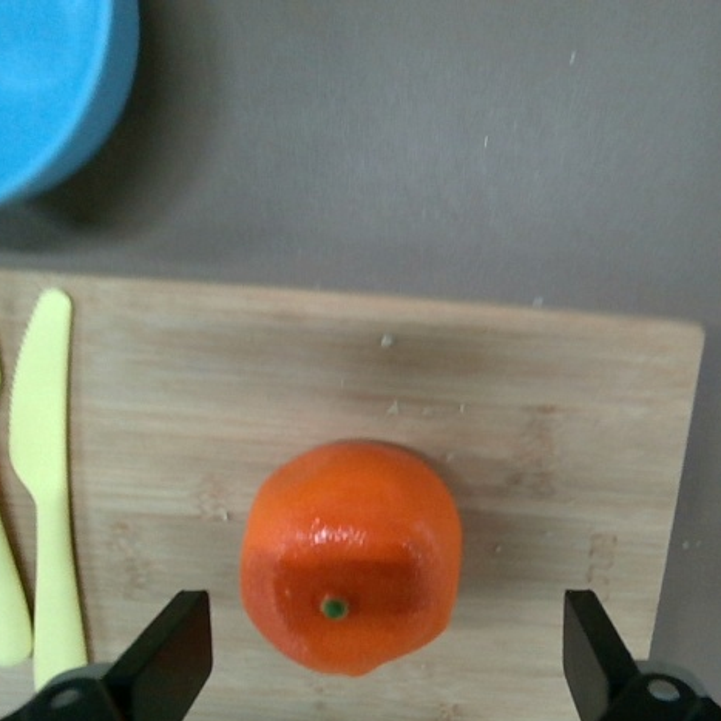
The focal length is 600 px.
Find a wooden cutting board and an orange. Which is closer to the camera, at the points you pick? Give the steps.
Wooden cutting board: pixel (550, 416), depth ≈ 22.2 cm
Orange: pixel (351, 559), depth ≈ 17.4 cm
Compare the depths: 17.4 < 22.2
Closer to the camera: orange
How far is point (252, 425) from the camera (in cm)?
22.4
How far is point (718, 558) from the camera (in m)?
0.248
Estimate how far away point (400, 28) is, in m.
0.208
